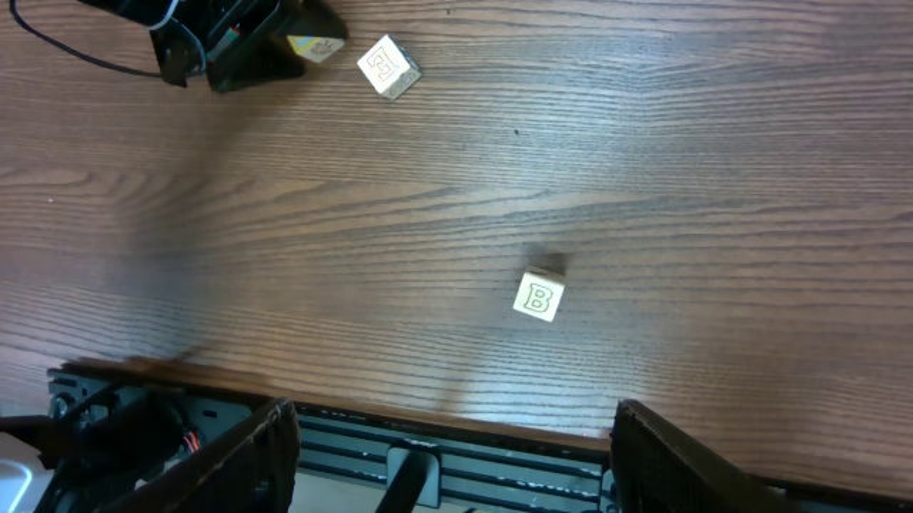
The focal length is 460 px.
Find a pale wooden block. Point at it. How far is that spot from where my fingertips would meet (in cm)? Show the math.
Where the fingertips would meet: at (451, 424), depth ≈ 9.5 cm
Pale wooden block: at (539, 291), depth ≈ 33.1 cm
Ahead = object depth − fingertip depth = 33.1 − 9.5 = 23.6 cm
Right of the fingertips ≈ 6.3 cm
Down from the fingertips ≈ -0.8 cm
Total distance = √(ahead² + right² + down²) = √(23.6² + 6.3² + (-0.8)²) = 24.4 cm
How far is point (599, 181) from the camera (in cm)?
33.8
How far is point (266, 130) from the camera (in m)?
0.394
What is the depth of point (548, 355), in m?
0.369
